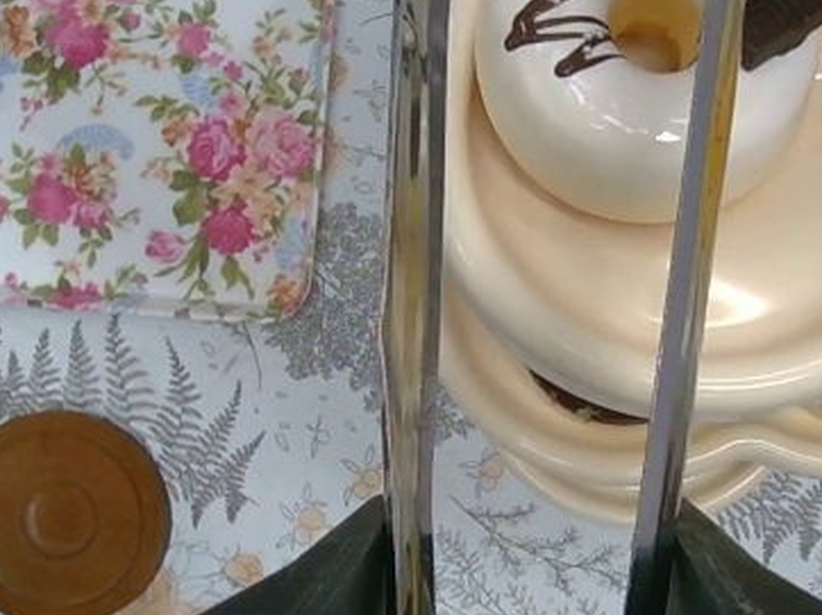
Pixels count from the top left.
(1) Would a straight-line move of 800 millimetres from the gripper's fingertips be enough to reach the round brown saucer near [60, 495]? True or false?
Solution: true
(2) Should the floral tray near [119, 3] go left or right, in this view, to end up in line with the gripper?
Solution: right
